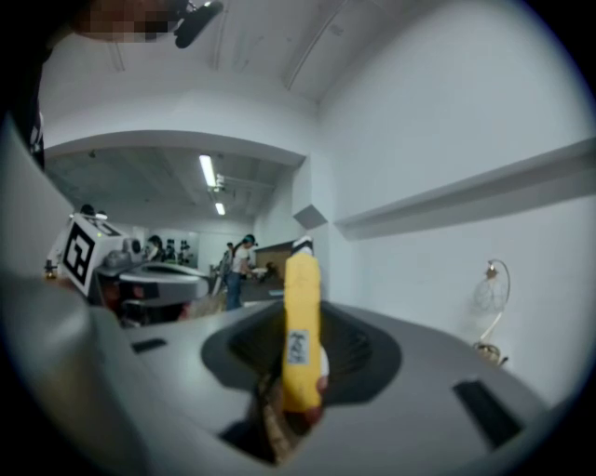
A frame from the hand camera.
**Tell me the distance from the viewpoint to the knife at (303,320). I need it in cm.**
10.5 centimeters.

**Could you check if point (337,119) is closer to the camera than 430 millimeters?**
No.

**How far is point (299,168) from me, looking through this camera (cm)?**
129.2 centimeters.

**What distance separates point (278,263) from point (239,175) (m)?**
2.602 meters.

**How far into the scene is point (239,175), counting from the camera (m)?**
3.478 meters.

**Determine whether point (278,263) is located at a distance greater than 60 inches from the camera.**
Yes.

